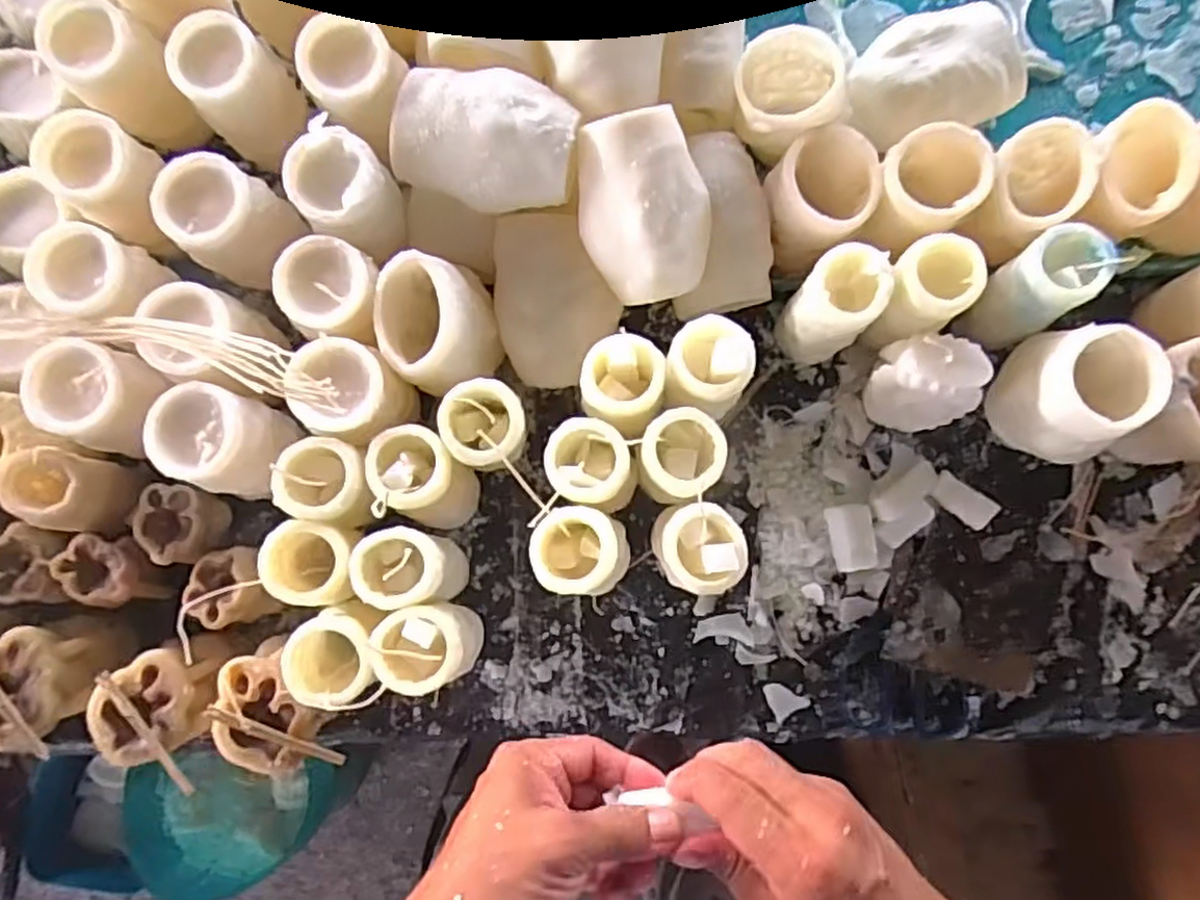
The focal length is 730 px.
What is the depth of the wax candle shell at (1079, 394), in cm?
47.3
